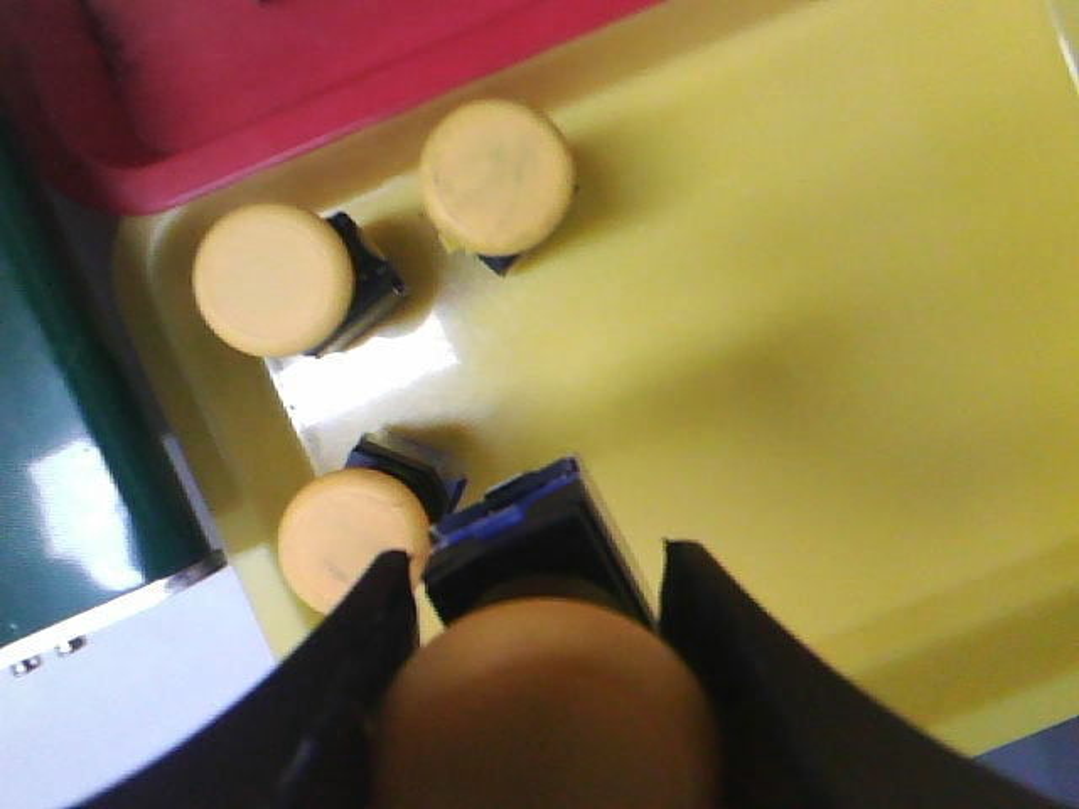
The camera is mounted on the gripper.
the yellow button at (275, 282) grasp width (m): 0.039
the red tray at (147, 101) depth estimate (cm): 27.8
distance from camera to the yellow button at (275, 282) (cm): 20.5
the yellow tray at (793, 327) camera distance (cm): 28.1
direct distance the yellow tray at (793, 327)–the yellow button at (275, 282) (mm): 169
